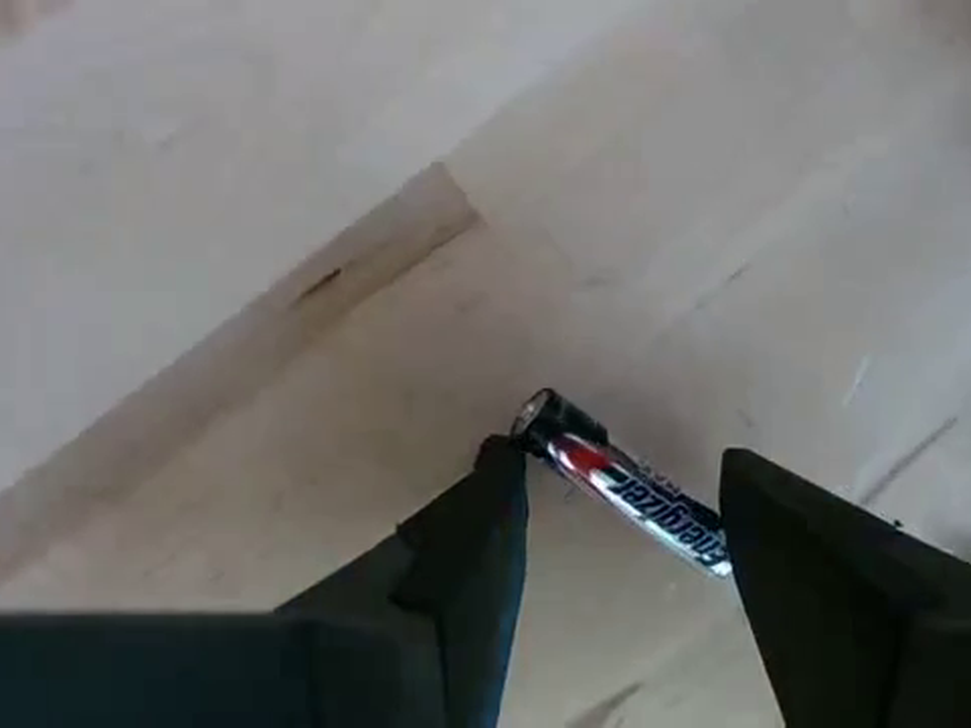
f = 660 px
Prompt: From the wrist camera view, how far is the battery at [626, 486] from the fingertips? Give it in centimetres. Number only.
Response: 1.2

